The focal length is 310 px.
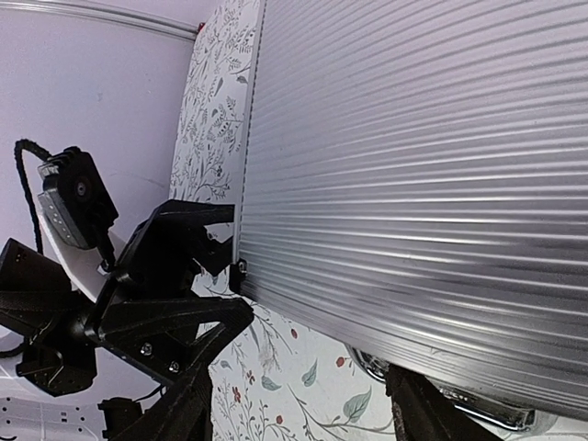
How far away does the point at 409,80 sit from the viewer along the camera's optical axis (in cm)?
7.8

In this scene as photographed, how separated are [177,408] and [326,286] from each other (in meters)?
0.060

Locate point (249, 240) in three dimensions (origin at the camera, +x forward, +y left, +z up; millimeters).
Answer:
(148, 22, -10)

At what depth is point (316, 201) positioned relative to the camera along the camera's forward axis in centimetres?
10.9

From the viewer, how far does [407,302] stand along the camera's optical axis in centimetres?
7.6

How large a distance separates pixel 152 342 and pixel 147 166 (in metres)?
0.543

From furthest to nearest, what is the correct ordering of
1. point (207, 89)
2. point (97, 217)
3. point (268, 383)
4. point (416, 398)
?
1. point (207, 89)
2. point (268, 383)
3. point (97, 217)
4. point (416, 398)

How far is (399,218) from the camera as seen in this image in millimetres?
80

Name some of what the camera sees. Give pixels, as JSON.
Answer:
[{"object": "chrome fitting", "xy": [459, 400]}]

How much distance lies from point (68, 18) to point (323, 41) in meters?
0.709

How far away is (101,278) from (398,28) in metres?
0.206

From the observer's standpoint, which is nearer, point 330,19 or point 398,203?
point 398,203

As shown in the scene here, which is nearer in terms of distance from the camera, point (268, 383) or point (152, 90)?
point (268, 383)

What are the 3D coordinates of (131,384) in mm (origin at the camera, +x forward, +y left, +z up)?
(584, 376, -381)

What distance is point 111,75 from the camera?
53.8cm

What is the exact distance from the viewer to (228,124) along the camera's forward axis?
0.350m

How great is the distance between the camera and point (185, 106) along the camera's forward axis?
549mm

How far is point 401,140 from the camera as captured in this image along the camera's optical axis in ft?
0.263
